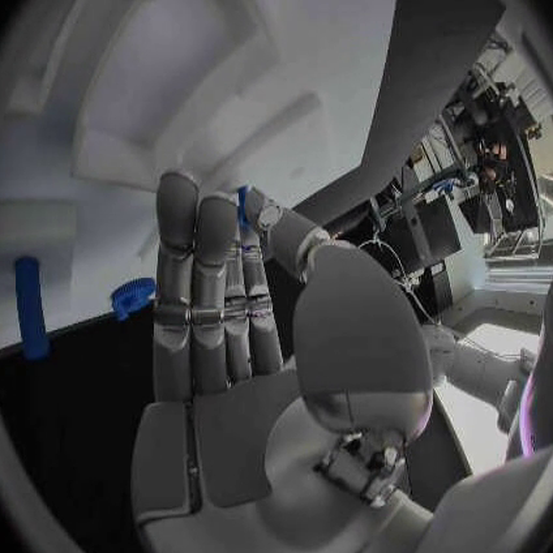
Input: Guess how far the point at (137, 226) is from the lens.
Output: 0.102 m
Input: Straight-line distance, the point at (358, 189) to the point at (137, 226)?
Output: 0.410 m
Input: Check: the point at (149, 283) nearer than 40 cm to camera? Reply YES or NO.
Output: YES
